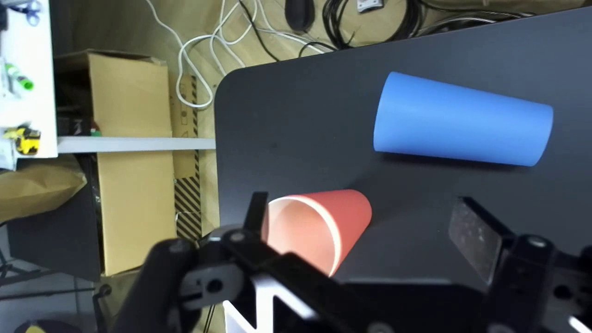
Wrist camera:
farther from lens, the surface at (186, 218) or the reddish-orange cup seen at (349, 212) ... surface at (186, 218)
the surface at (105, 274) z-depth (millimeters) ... 1197
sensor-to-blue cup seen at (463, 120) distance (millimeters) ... 326
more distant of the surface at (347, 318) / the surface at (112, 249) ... surface at (112, 249)
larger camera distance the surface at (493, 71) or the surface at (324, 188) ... surface at (324, 188)
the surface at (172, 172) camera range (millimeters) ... 1362
